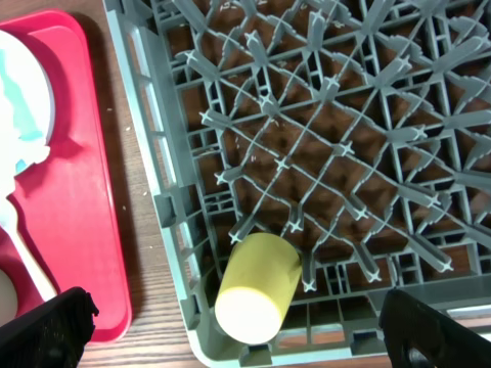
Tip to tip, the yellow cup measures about 10.1 cm.
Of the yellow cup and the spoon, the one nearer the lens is the yellow cup.
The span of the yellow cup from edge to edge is 6.2 cm.
